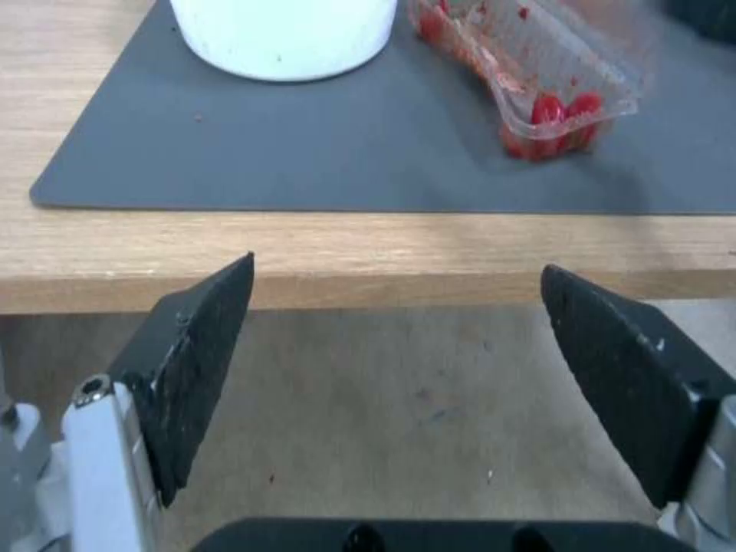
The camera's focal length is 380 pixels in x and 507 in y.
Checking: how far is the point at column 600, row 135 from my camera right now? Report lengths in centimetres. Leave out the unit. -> 26.4
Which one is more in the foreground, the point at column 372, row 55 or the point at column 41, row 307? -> point at column 41, row 307
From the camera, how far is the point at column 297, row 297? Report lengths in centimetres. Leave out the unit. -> 19.6
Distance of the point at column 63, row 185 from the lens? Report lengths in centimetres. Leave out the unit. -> 20.7
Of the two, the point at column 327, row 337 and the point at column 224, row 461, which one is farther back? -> point at column 327, row 337
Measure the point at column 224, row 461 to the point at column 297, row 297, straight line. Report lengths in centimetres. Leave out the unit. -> 77.3
